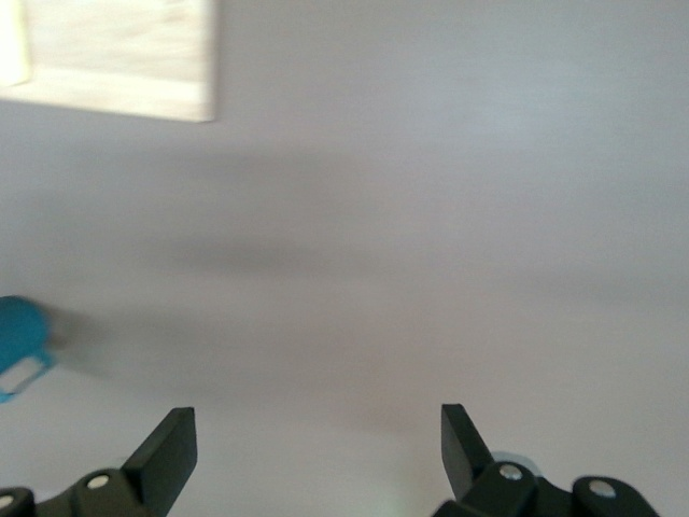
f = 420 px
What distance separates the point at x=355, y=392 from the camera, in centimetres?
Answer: 51 centimetres
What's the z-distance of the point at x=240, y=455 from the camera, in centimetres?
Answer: 55 centimetres
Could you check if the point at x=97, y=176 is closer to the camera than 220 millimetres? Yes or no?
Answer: No
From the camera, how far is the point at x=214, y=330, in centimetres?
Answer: 49 centimetres
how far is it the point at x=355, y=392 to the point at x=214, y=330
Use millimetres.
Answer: 186 millimetres
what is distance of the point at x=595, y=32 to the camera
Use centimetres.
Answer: 38 centimetres
